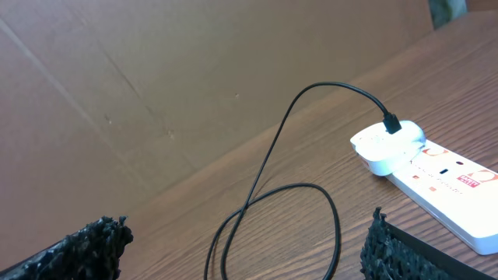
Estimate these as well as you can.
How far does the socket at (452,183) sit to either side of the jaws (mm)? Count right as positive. +193
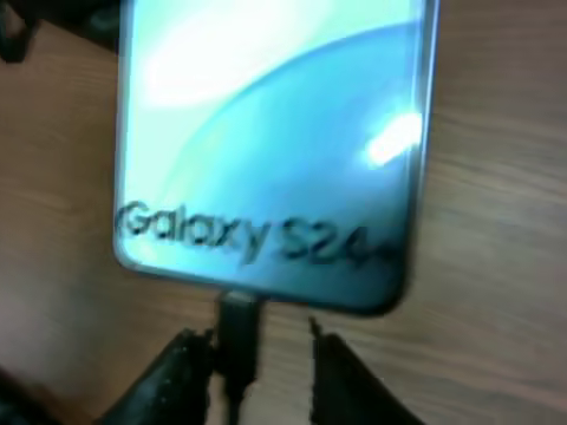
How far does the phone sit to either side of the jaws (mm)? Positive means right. +1
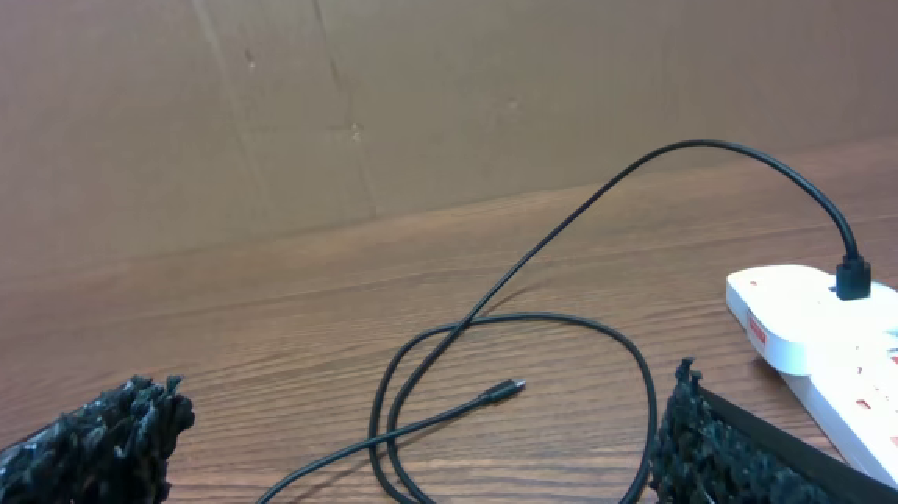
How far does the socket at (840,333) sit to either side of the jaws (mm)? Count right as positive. +216
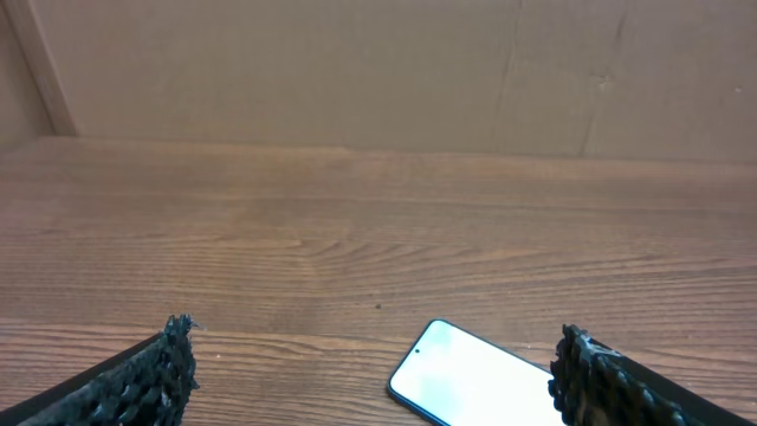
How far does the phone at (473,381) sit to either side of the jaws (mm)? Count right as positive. +64
